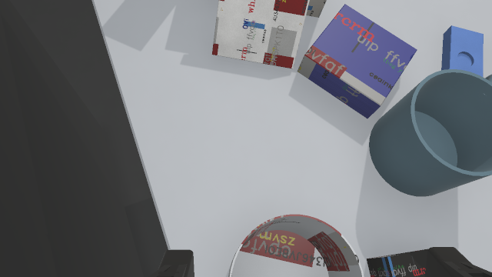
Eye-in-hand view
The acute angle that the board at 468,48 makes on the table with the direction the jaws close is 76 deg.
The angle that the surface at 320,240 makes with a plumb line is 3 deg.
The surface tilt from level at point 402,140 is 90 deg.
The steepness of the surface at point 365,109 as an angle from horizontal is 90 deg.
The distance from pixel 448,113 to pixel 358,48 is 4.1 inches.
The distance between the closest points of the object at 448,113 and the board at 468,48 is 1.0 inches.
